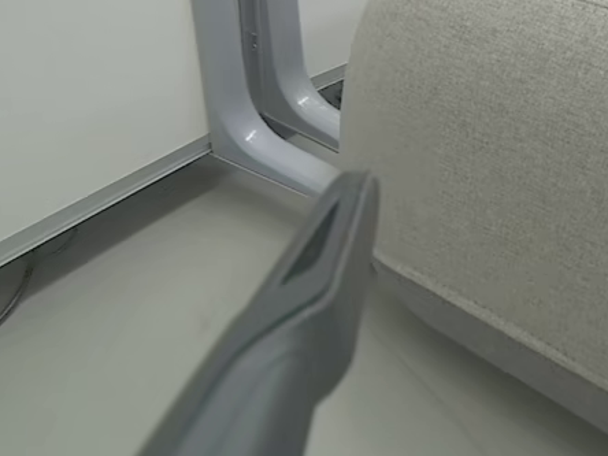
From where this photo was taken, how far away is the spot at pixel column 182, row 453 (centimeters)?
7.1
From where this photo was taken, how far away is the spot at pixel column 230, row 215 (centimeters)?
72.4
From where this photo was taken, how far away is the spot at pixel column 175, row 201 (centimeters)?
74.7
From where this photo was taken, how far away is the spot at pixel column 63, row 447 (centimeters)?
54.3
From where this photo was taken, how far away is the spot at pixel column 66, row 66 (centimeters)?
55.3
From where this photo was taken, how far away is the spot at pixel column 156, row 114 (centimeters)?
63.3
